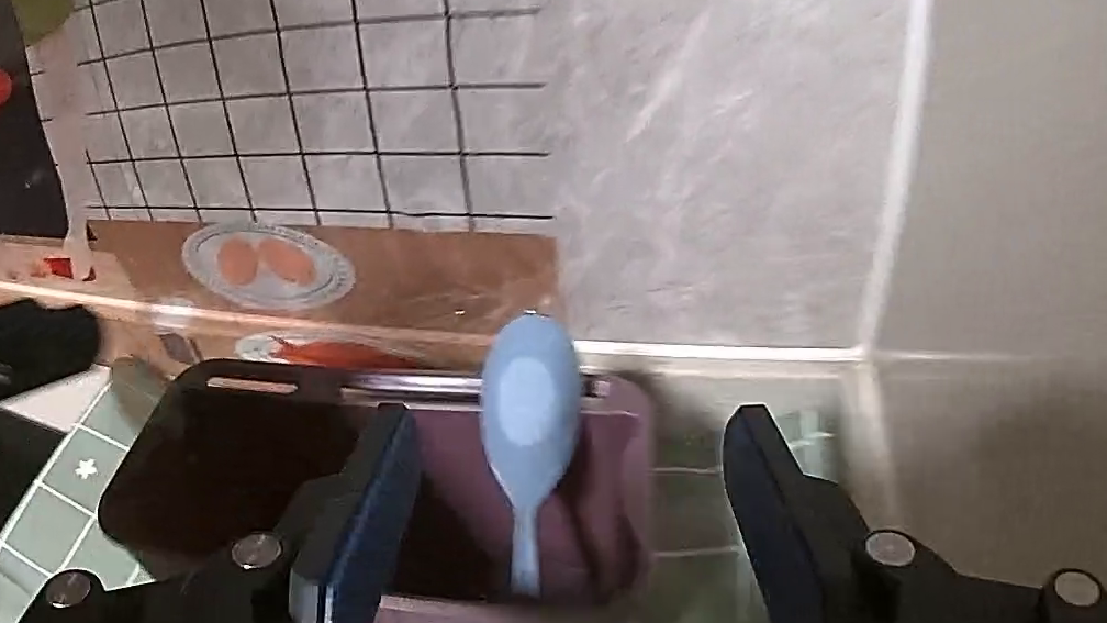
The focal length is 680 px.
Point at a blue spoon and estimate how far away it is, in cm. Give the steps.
Pixel: (528, 370)
Edge pixels: (485, 454), (572, 454)
Size in pixels = 572 - 485 = 87 px
Real size ≈ 3.0 cm
Distance = focal length * real size / size in pixels = 680 * 3.0 / 87 = 23.4 cm
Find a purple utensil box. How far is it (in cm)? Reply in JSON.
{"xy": [235, 435], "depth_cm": 24.2}
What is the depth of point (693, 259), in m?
0.30
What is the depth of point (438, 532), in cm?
25.1
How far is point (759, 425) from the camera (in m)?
0.10
